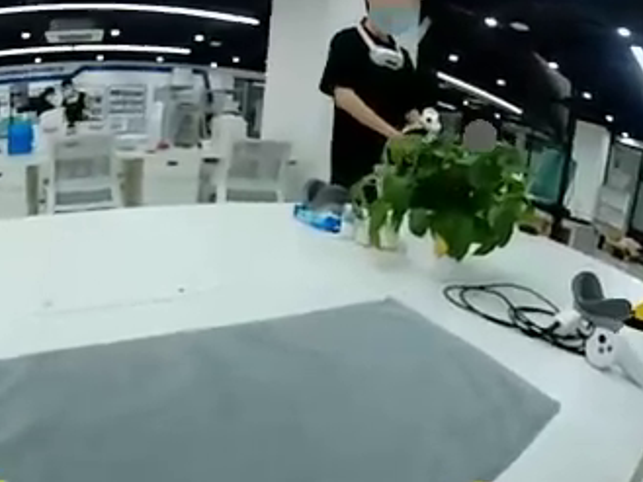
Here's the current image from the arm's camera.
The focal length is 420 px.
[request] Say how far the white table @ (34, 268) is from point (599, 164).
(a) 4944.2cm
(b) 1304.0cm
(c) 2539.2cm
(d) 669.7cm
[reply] d
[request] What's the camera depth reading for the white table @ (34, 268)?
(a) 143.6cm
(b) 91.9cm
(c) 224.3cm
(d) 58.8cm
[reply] d
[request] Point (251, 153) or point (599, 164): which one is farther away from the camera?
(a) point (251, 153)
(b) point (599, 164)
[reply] b
